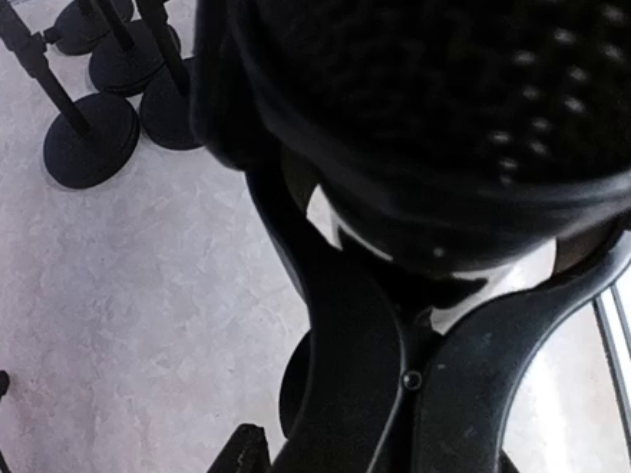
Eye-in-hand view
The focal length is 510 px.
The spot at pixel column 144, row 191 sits 18.2 inches from the camera.
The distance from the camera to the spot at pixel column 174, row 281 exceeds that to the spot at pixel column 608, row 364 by 2.7 inches.
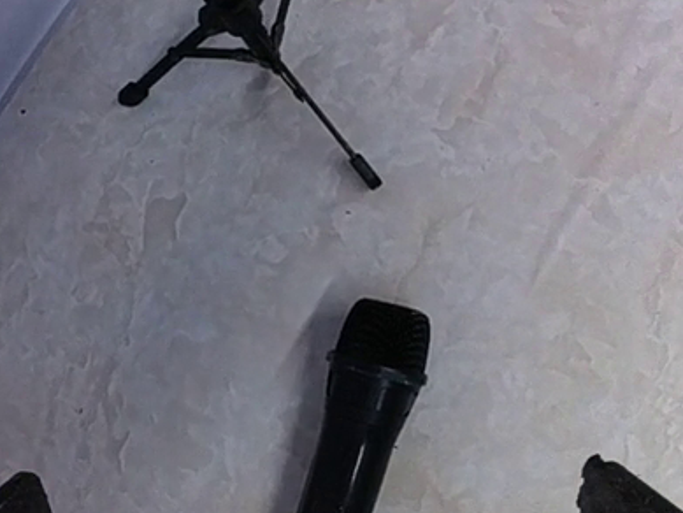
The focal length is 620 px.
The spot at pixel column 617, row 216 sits 12.4 inches from the camera.
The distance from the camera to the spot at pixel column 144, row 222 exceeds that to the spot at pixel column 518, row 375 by 2.8 inches.
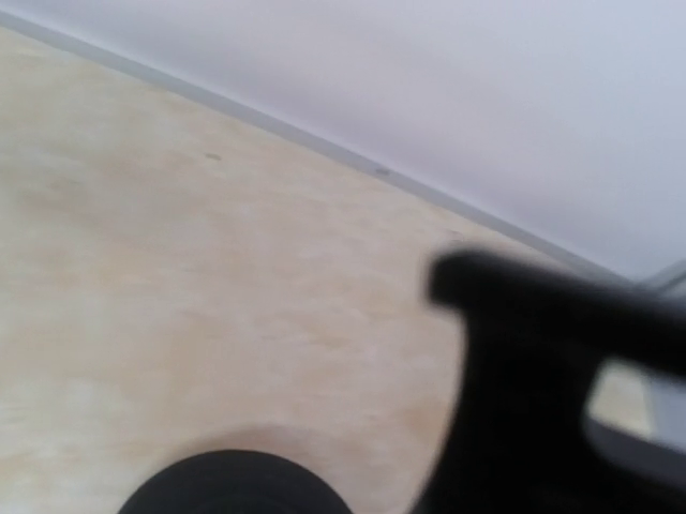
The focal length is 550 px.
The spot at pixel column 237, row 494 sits 8.7 inches from the camera.
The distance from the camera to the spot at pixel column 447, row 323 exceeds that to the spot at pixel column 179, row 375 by 3.8 inches.
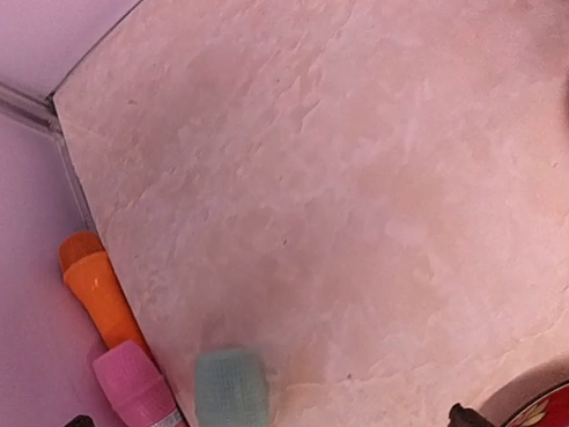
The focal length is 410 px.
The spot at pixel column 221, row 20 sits 13.0 inches from the camera.
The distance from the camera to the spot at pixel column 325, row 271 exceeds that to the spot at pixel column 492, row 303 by 1.6 inches.
